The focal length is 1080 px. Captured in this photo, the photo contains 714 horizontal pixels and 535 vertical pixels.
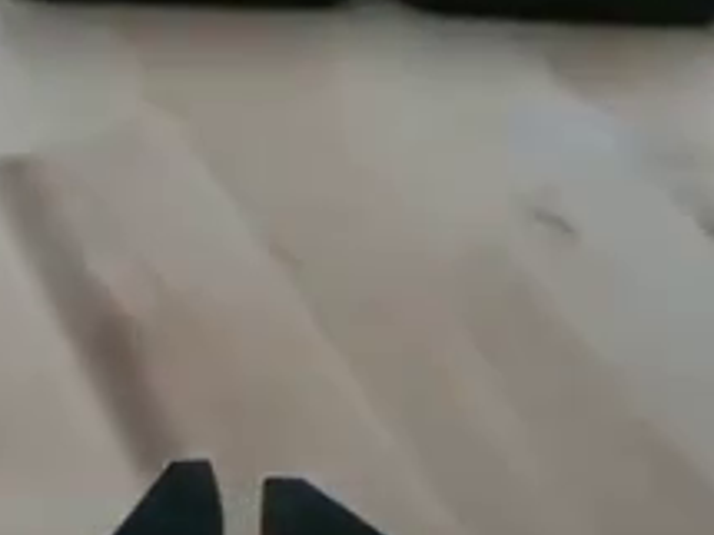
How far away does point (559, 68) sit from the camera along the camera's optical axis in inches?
10.52

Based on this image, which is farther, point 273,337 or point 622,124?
point 622,124

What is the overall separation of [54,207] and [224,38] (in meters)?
0.068

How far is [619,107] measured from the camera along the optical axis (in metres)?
0.261

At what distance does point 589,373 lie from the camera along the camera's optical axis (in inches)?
8.11

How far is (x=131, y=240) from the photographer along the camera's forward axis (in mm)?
205

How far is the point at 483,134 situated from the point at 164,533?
17.3cm

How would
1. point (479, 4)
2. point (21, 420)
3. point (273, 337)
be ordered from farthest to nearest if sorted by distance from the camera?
point (479, 4)
point (273, 337)
point (21, 420)

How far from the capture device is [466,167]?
0.238 metres

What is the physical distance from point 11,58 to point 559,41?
0.130 meters

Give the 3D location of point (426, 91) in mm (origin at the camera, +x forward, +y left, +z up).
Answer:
(253, -14, 39)

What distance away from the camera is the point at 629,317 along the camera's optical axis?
218 millimetres

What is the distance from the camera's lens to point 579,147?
249 mm

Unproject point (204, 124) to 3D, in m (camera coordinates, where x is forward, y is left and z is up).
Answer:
(0.231, 0.033, 0.031)

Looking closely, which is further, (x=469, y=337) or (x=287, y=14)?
(x=287, y=14)

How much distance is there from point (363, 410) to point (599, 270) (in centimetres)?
6.2

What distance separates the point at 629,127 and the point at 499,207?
0.143ft

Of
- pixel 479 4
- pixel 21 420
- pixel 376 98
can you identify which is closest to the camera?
pixel 21 420

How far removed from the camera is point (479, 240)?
0.734 ft

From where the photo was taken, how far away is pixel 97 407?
0.585 feet

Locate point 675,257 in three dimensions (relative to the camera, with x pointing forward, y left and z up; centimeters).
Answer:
(23.1, -6.1, 0.2)

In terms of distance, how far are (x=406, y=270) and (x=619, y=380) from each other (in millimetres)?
43

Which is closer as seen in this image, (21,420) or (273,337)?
(21,420)
